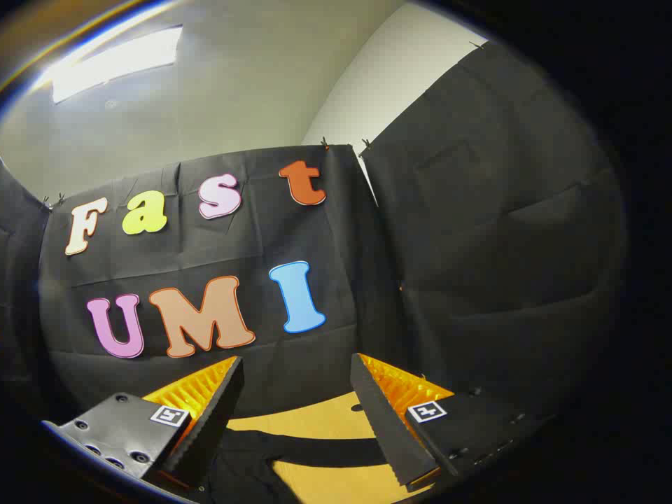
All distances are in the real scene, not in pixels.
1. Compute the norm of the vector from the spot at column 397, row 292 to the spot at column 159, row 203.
115.4 cm
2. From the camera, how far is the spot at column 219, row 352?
62.7 cm
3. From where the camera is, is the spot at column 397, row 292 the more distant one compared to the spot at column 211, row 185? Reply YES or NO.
YES
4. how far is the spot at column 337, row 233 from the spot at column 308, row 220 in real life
13.9 cm
